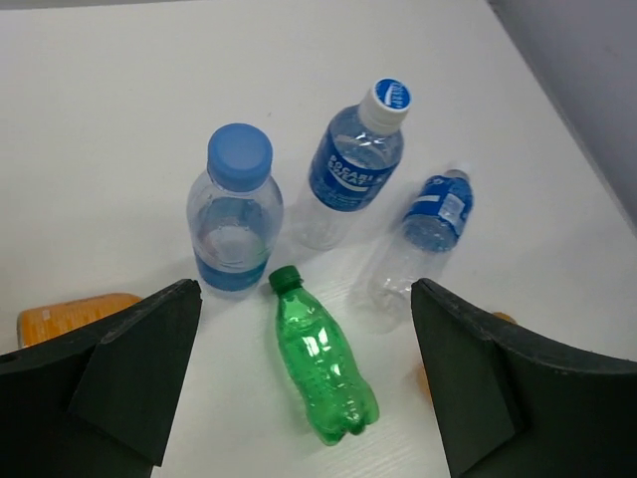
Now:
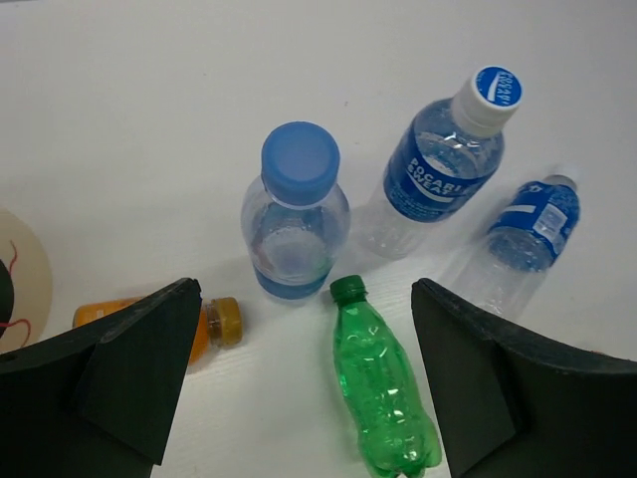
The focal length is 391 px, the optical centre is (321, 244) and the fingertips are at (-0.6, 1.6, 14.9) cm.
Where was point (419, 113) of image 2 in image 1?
[334, 118]
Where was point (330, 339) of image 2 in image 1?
[273, 326]
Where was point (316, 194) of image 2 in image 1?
[255, 181]
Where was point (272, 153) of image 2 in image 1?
[217, 148]
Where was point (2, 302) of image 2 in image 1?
out of view
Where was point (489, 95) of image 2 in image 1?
[386, 100]
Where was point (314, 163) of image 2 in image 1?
[252, 155]
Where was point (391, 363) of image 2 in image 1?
[330, 341]
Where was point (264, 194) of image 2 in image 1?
[209, 187]
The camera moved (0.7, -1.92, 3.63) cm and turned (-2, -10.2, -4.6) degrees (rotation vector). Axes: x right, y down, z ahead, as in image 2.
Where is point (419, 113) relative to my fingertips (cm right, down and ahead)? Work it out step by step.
Same point in image 1: (334, 118)
Lens distortion: small
Without the rotation = (334, 118) rotated by (2, 10.2, 4.6) degrees = (417, 104)
Shift in y = 104 - 113 = -9 px, too small to triangulate
Depth ~ 24.5 cm
Right of the camera = (x - centre x) * depth / focal length = (419 - 321) * 24.5 / 391 = 6.1 cm
Down from the camera = (y - centre y) * depth / focal length = (113 - 244) * 24.5 / 391 = -8.2 cm
From the fingertips = (right, down, depth) - fingertips = (6.1, -8.2, 24.5) - (-0.6, 1.6, 14.9) = (6.7, -9.8, 9.6) cm
Would closing now pinch that exact spot? no
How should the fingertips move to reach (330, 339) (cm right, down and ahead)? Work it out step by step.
Same point in image 1: (273, 326)
Lens distortion: small
Without the rotation = (273, 326) rotated by (2, 10.2, 4.6) degrees = (337, 310)
Shift in y = 310 - 339 = -29 px
Pixels from centre = 310 - 244 = 66 px
Depth = (focal length * move down - pixels from centre * move ahead) / shift = (391 * (-1.92) - 66 * 3.63) / (-29) = (-750.72 - 239.58) / (-29) = -990.3 / (-29) = 34.1 cm
Right of the camera = (x - centre x) * depth / focal length = (330 - 321) * 34.1 / 391 = 0.8 cm
Down from the camera = (y - centre y) * depth / focal length = (339 - 244) * 34.1 / 391 = 8.3 cm
From the fingertips = (right, down, depth) - fingertips = (0.8, 8.3, 34.1) - (-0.6, 1.6, 14.9) = (1.4, 6.7, 19.2) cm
Would closing now pinch that exact spot? no
